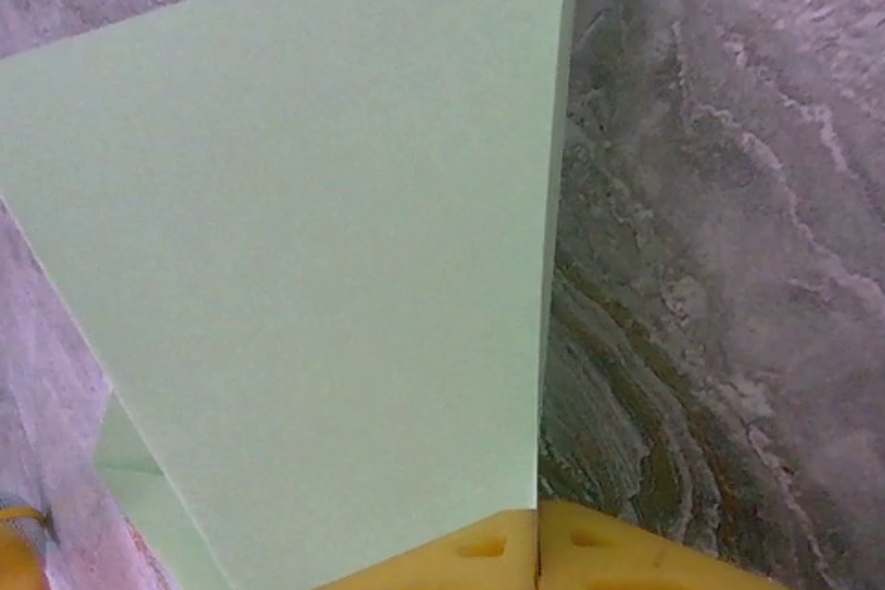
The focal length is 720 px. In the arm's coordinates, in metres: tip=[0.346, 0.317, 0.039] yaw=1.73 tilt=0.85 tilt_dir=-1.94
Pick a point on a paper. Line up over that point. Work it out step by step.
Paper: at (380, 301)
Spot straight below the gripper: (630, 499)
Offset right in the picture ~ -0.041 m
Offset up in the picture ~ 0.029 m
Picture right, in the arm's axes = (cos(yaw), sin(yaw)) = (cos(1.73), sin(1.73)) = (-0.159, 0.987)
Picture up, in the arm's axes = (-sin(yaw), cos(yaw)) = (-0.987, -0.159)
Move = offset right * picture right + offset up * picture up = -0.041 * (-0.159, 0.987) + 0.029 * (-0.987, -0.159) = (-0.022, -0.045) m
New position = tip + move = (0.346, 0.317) + (-0.022, -0.045) = (0.324, 0.272) m
Distance to move = sqrt((-0.022)**2 + (-0.045)**2) = 0.050 m
Lined up before the move (within 0.02 m)? 0.050 >= 0.02, so no
